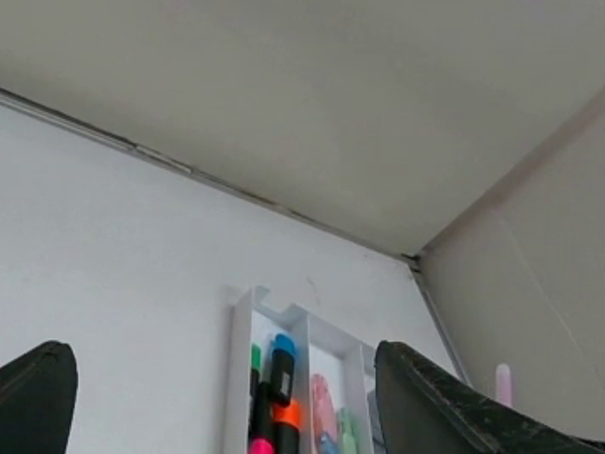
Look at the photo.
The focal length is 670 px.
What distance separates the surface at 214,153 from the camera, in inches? 34.0 in
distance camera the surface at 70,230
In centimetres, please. 63.1 cm
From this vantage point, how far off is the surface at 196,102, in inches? 31.4 in
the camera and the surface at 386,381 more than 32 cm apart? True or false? false
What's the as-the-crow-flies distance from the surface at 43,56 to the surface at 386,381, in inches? 26.2 in
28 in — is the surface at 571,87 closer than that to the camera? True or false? false
